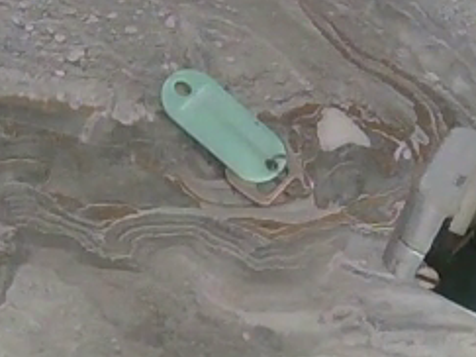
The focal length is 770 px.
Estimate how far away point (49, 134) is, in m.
0.237
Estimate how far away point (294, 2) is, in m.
0.300
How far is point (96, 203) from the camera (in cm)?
23.5
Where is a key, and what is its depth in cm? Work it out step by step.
Pixel: (224, 126)
Opposite edges: (171, 76), (286, 192)
Apparent span = √((286 − 171)² + (192 − 76)²) = 163 px
Physical span ≈ 5.5 cm
Depth = focal length × physical span ÷ apparent span = 770 × 5.5 ÷ 163 = 26.0 cm
